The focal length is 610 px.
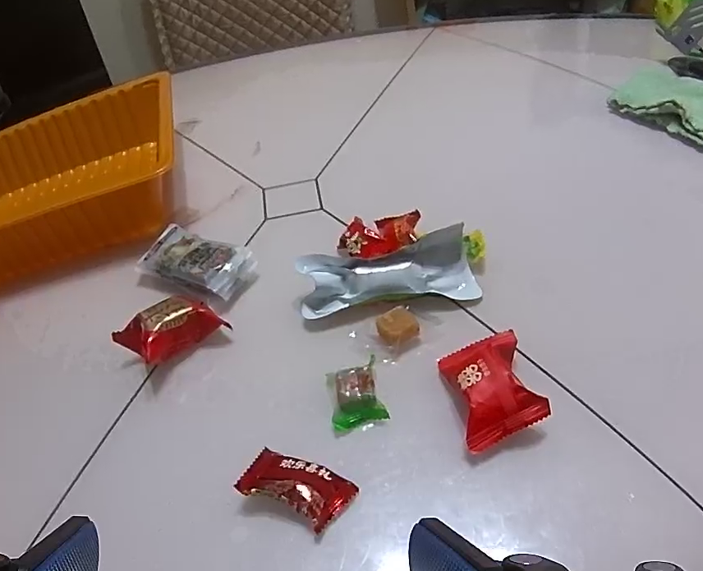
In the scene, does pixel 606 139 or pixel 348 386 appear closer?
pixel 348 386

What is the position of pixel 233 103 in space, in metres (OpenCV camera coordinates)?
(-0.126, -0.207, 0.664)

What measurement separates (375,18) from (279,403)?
4.665ft

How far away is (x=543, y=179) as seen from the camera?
0.490m

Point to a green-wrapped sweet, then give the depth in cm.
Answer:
(355,395), 32.9 cm

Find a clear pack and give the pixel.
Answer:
(197, 260)

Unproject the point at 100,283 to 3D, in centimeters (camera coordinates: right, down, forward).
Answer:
(-19.7, -0.5, 45.8)

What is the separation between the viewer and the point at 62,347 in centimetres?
40.8

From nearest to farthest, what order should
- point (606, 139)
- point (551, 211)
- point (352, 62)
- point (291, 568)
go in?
point (291, 568) → point (551, 211) → point (606, 139) → point (352, 62)

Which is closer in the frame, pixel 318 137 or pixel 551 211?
pixel 551 211

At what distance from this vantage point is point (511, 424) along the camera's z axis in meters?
0.306

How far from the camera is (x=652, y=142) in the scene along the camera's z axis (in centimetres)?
52.5

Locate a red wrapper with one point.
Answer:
[379,233]

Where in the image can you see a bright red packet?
(493, 391)

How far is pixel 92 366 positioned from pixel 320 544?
0.688 feet

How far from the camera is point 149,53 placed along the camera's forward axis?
5.066 ft

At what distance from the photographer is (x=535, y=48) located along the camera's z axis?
702 mm

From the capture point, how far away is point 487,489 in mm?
297

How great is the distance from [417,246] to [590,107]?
1.057 feet

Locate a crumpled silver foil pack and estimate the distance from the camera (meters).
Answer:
[386,284], 0.387 meters

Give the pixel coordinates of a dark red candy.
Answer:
(297, 486)

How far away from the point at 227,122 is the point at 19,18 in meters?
2.924

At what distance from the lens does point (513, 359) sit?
34.3 centimetres
